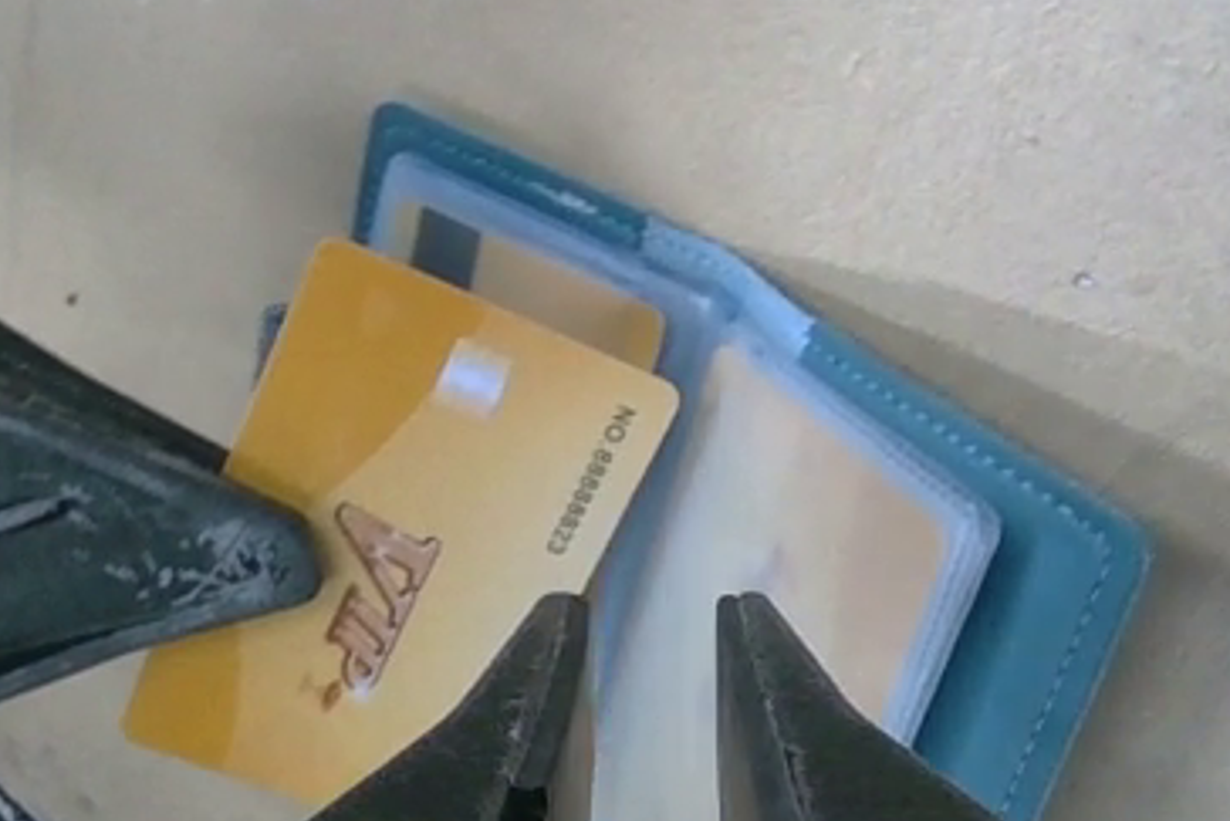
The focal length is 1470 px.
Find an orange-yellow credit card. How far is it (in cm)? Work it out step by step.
Location: (454, 437)
Edge pixels: (292, 795), (503, 312)
Apparent size = sqrt((503 - 292)**2 + (795 - 312)**2) = 527 px
Real size ~ 7.9 cm
Distance = focal length * real size / apparent size = 1470 * 7.9 / 527 = 22.0 cm
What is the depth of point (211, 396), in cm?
30.3
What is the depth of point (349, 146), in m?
0.266
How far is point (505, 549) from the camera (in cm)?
20.9
